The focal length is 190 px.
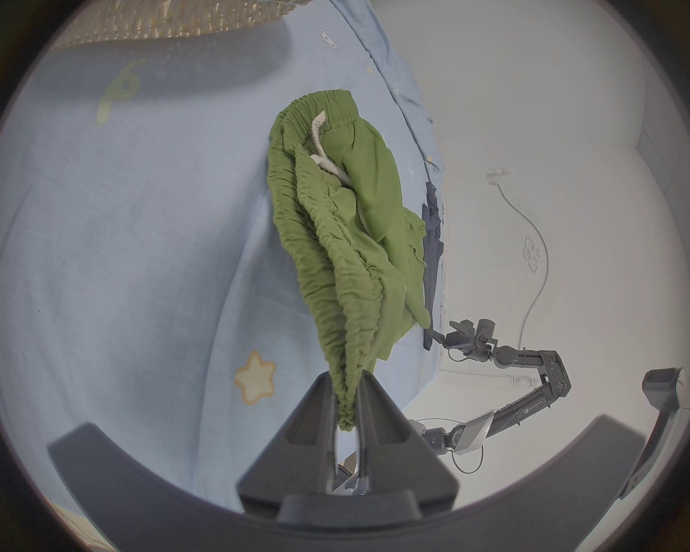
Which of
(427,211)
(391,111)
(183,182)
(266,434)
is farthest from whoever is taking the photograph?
(427,211)

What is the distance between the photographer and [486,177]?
107.2cm

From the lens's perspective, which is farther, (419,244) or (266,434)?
(419,244)

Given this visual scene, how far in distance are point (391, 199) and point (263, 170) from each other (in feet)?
0.38

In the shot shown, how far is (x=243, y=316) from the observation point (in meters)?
0.11

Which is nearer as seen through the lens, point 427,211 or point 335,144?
point 335,144

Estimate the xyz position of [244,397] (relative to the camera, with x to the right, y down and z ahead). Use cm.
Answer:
(-6.8, 8.2, 10.3)

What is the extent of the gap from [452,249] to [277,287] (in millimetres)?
1198

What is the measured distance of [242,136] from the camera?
0.341ft

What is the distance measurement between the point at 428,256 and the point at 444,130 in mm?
1584

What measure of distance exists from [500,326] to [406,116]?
1056mm

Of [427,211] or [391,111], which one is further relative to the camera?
[427,211]

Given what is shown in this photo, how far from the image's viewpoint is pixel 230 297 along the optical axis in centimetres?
10.5

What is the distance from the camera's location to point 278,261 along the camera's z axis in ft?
0.45

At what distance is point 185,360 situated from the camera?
0.08 meters

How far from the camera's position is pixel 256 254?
12.0 centimetres

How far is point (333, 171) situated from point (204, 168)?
3.62 inches

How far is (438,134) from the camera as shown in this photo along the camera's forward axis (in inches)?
53.47

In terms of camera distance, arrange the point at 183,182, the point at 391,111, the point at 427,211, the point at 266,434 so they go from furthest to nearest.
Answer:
the point at 427,211, the point at 391,111, the point at 266,434, the point at 183,182

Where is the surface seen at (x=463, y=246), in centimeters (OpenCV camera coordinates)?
(73.6, -18.4, 103.7)

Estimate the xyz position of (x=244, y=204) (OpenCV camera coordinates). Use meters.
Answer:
(-0.068, -0.048, 0.112)

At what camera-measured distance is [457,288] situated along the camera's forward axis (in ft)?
3.23

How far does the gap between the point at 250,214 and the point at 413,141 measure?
2.461 feet
